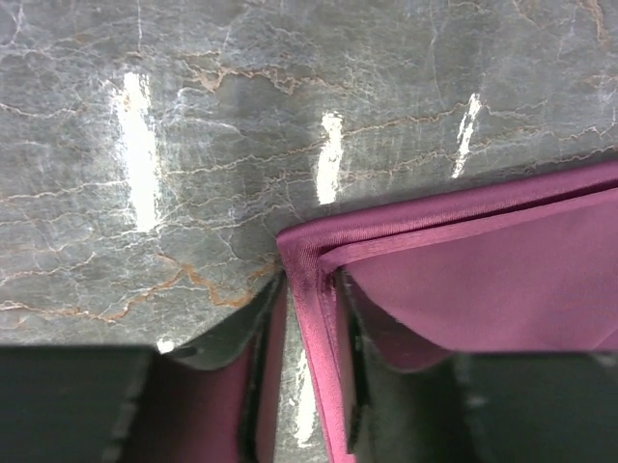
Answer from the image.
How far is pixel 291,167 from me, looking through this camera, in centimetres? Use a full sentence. The distance between the lens and pixel 291,167 is 13.2 centimetres.
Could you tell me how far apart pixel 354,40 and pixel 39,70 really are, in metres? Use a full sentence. Taking depth into account, pixel 354,40 and pixel 39,70 are 0.093 metres apart.
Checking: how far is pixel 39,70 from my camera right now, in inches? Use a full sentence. The camera sees pixel 39,70 at a depth of 4.2 inches.
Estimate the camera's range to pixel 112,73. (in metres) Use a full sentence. Looking through the camera, pixel 112,73 is about 0.110 metres away.
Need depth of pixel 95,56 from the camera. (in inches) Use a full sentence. Along the camera's viewing axis, pixel 95,56 is 4.2 inches out.
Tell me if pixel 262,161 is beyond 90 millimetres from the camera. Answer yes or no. Yes.
